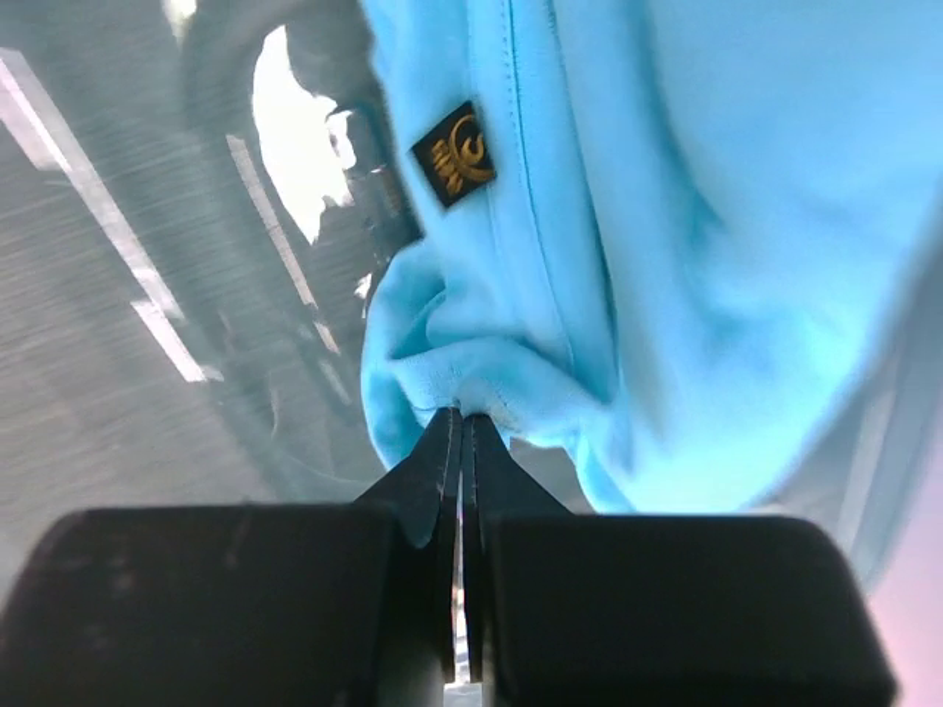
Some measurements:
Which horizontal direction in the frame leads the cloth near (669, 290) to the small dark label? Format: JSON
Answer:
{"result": "left"}
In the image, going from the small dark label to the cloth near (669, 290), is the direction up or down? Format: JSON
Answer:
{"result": "down"}
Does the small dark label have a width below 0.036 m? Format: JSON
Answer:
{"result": true}
